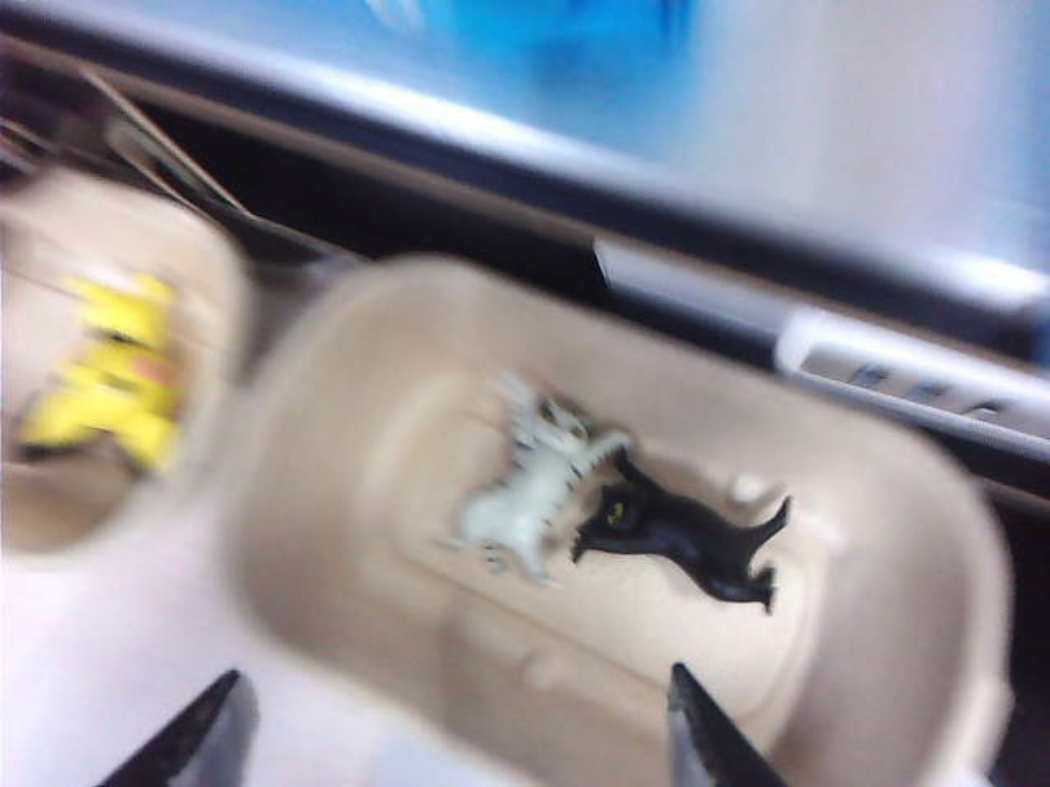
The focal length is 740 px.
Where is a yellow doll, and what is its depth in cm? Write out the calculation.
Location: (107, 381)
Endpoints: (97, 440), (127, 277)
Apparent size = sqrt((127 - 97)^2 + (440 - 277)^2) = 166 px
True size ≈ 5.8 cm
Depth = focal length * true size / apparent size = 740 * 5.8 / 166 = 25.9 cm
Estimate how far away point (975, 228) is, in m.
0.11
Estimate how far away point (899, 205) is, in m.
0.12
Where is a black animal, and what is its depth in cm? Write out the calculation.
Location: (680, 527)
Endpoints: (597, 507), (759, 550)
Apparent size = sqrt((759 - 597)^2 + (550 - 507)^2) = 168 px
True size ≈ 4.7 cm
Depth = focal length * true size / apparent size = 740 * 4.7 / 168 = 20.7 cm
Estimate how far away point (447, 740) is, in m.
0.22
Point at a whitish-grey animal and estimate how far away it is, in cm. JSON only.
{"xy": [529, 484], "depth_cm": 23.3}
